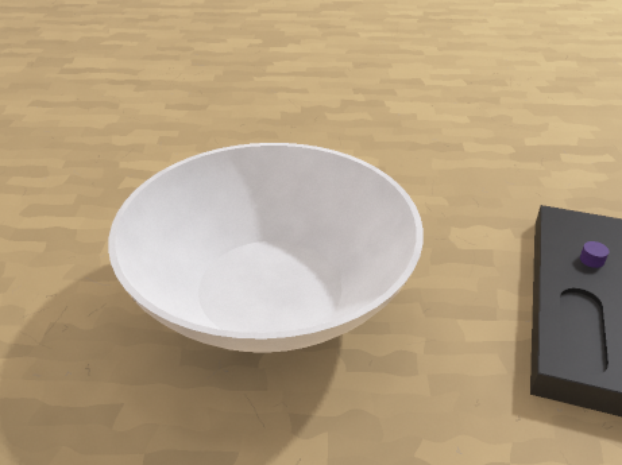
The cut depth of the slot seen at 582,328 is 0.3cm.
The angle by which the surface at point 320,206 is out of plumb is 42 degrees.
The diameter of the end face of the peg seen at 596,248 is 1.2cm.
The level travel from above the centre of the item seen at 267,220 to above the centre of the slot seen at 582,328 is 15.2cm.
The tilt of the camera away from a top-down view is 51 degrees.
